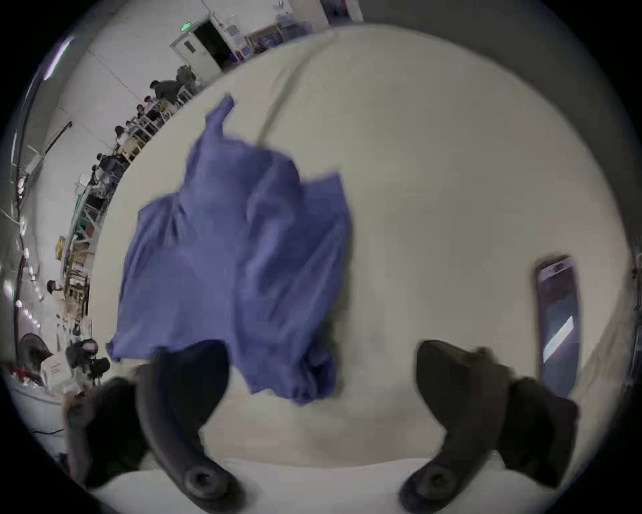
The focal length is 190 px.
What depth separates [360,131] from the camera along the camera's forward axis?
192 mm

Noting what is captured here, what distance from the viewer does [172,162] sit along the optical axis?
0.356 metres

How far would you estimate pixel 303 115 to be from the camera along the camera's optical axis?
23.1 cm

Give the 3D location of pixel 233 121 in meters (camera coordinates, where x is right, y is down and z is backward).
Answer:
(-0.179, -0.279, -0.298)

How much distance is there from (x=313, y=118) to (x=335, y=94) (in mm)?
70

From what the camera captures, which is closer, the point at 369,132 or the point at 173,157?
the point at 369,132

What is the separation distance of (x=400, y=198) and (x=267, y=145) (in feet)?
0.640

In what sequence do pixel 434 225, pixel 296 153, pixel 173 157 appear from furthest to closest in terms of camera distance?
pixel 173 157, pixel 296 153, pixel 434 225

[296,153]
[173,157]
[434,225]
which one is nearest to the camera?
[434,225]

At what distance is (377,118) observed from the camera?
0.191m

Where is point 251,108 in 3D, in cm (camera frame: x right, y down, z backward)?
(-14.1, -30.1, -29.2)

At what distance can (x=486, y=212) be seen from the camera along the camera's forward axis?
0.132 meters

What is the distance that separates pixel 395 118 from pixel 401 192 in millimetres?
117

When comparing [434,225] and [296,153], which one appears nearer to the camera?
[434,225]

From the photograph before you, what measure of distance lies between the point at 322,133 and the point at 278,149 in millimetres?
61

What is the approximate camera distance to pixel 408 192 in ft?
0.520

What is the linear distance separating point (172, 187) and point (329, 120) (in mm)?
336

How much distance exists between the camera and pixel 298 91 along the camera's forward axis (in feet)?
0.861

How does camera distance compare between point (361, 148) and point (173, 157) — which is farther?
point (173, 157)

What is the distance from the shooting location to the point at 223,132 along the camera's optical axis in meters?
0.297

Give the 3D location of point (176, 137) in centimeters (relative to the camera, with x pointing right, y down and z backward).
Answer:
(-49.7, -41.5, -44.2)

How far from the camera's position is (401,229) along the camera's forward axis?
15.9cm

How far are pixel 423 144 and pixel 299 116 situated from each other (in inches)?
7.12
